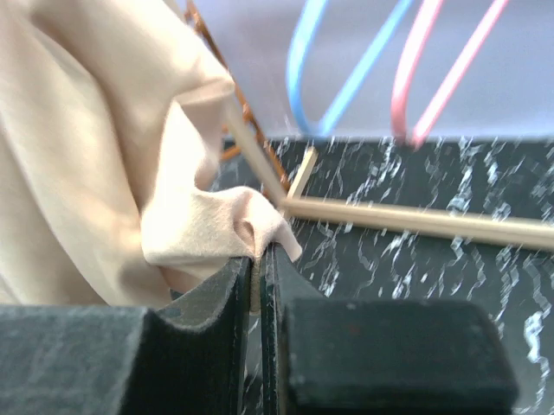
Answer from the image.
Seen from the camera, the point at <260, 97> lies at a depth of sixty-nine centimetres.
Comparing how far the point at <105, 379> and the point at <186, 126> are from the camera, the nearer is the point at <105, 379>.
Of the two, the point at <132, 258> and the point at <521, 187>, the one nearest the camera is the point at <132, 258>.
